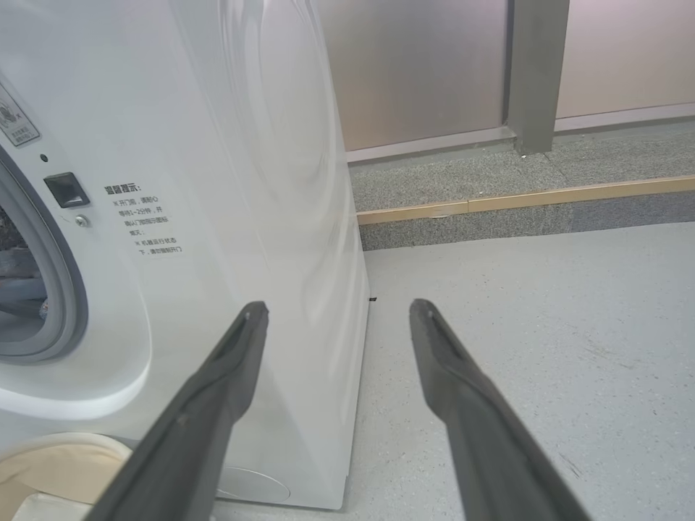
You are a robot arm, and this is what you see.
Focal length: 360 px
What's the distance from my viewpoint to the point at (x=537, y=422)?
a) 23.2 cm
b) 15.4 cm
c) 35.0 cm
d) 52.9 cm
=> d)
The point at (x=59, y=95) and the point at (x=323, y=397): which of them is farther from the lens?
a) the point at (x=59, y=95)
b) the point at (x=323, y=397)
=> b)
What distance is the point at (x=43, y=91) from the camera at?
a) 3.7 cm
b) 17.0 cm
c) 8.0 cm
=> b)
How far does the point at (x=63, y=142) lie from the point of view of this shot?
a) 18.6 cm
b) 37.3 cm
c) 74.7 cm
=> a)
